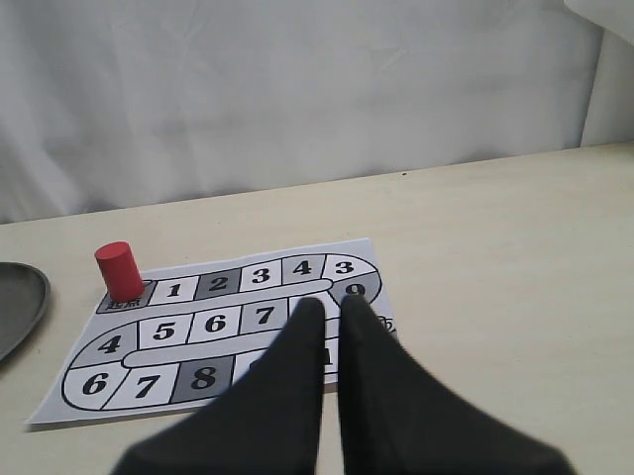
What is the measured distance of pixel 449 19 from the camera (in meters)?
0.644

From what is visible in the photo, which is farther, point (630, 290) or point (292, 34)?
point (292, 34)

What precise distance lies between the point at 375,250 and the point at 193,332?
211 millimetres

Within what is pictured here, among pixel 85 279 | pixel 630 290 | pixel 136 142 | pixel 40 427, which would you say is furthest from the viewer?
pixel 136 142

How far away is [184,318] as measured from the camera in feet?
1.558

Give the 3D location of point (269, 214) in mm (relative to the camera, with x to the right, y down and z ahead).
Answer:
(-61, -5, 653)

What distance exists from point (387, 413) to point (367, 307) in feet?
0.135

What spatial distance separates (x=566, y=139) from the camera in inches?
28.67

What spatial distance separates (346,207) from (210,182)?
0.218 metres

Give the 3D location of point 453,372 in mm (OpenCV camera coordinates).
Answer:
(105, 118, 374)

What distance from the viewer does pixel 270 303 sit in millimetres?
478

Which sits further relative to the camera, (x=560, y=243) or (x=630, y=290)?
(x=560, y=243)

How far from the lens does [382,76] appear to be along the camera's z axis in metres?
0.672

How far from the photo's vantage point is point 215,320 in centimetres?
46.5

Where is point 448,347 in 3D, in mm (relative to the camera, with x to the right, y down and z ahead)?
(107, 105, 398)

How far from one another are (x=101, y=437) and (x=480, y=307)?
324mm

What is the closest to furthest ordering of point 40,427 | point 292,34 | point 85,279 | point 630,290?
1. point 40,427
2. point 630,290
3. point 85,279
4. point 292,34

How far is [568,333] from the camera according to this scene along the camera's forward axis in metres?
0.395

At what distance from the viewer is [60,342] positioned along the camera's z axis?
463 mm

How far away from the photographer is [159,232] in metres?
0.646

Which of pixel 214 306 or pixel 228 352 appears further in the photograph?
pixel 214 306

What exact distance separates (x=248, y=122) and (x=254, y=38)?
0.112 m

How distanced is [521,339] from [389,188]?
1.063ft
